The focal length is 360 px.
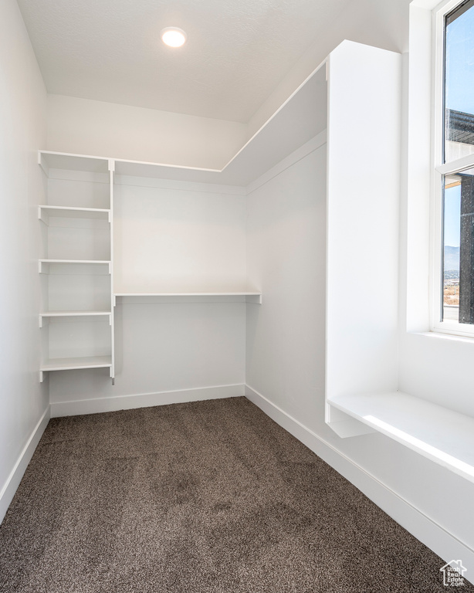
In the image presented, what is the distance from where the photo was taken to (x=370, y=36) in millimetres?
1798

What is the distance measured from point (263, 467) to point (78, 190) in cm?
254

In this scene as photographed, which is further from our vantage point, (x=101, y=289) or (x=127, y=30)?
(x=101, y=289)

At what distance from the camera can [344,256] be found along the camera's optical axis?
1526 mm

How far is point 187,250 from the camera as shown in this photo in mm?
3305

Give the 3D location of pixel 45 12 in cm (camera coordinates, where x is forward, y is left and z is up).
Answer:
(205, 110, 162)

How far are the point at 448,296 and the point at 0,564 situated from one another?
210 cm

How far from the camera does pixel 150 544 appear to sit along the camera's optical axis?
1485mm

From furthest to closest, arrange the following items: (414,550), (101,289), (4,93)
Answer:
1. (101,289)
2. (4,93)
3. (414,550)

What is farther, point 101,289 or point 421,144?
point 101,289

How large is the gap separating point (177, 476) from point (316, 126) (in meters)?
2.18

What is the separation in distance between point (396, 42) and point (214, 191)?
197 centimetres

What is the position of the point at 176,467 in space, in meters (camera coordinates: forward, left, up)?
(2.13, 0.36, -1.02)

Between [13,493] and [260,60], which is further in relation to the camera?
[260,60]

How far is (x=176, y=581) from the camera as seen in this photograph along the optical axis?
1.30m

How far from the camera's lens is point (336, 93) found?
1.48m

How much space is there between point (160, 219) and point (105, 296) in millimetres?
831

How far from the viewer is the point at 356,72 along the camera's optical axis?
4.98 feet

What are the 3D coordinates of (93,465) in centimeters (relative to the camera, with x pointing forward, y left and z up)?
(216, 87, -102)

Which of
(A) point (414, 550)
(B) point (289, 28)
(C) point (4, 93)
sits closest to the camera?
(A) point (414, 550)

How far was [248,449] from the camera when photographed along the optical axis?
2.36m

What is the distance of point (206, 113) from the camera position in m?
3.26

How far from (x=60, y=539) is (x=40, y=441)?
3.73ft
